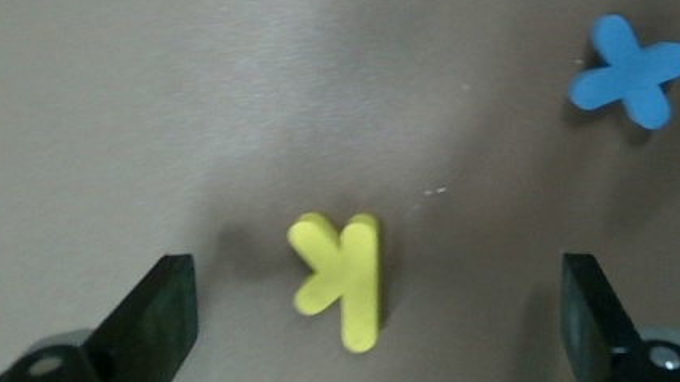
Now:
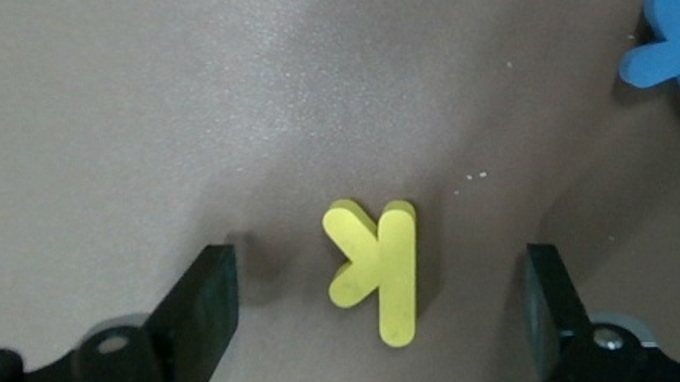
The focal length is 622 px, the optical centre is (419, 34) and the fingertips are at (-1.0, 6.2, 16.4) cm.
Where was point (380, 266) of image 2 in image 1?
[343, 276]
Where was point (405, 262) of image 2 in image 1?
[367, 273]
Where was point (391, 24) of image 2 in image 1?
[355, 49]
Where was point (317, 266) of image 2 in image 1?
[284, 276]
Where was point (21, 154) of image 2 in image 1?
[8, 169]
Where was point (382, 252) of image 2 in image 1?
[345, 262]
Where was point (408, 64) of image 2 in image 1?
[371, 86]
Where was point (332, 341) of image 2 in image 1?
[298, 347]
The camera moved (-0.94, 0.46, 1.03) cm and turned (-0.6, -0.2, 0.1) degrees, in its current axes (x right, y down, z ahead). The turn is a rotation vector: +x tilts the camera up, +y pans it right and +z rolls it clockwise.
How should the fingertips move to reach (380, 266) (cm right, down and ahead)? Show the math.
Same point in image 1: (343, 276)
Lens distortion: small
Without the rotation = (343, 276) rotated by (0.6, 0.2, -0.1) degrees = (346, 269)
Parallax in x = 346 - 380 = -34 px
Pixels from centre = 346 - 419 = -73 px
Depth = (focal length * move right - pixels from centre * move ahead) / parallax = (622 * (-0.94) - (-73) * 1.03) / (-34) = (-584.68 - (-75.19)) / (-34) = -509.49 / (-34) = 15.0 cm
Right of the camera = (x - centre x) * depth / focal length = (380 - 419) * 15.0 / 622 = -0.9 cm
Down from the camera = (y - centre y) * depth / focal length = (266 - 34) * 15.0 / 622 = 5.6 cm
From the fingertips = (right, down, depth) - fingertips = (-0.9, 5.6, 15.0) - (-1.0, 6.2, 16.4) = (0.1, -0.6, -1.4) cm
Between the fingers? yes
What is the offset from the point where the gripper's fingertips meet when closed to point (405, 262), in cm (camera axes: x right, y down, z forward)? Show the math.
Same point in image 1: (367, 273)
Lens distortion: small
Without the rotation = (367, 273) rotated by (0.6, 0.2, -0.1) degrees = (370, 266)
Parallax in x = 370 - 405 = -35 px
Pixels from centre = 370 - 419 = -49 px
Depth = (focal length * move right - pixels from centre * move ahead) / parallax = (622 * (-0.94) - (-49) * 1.03) / (-35) = (-584.68 - (-50.47)) / (-35) = -534.21 / (-35) = 15.3 cm
Right of the camera = (x - centre x) * depth / focal length = (405 - 419) * 15.3 / 622 = -0.3 cm
Down from the camera = (y - centre y) * depth / focal length = (262 - 34) * 15.3 / 622 = 5.6 cm
From the fingertips = (right, down, depth) - fingertips = (-0.3, 5.6, 15.3) - (-1.0, 6.2, 16.4) = (0.7, -0.6, -1.1) cm
Between the fingers? yes
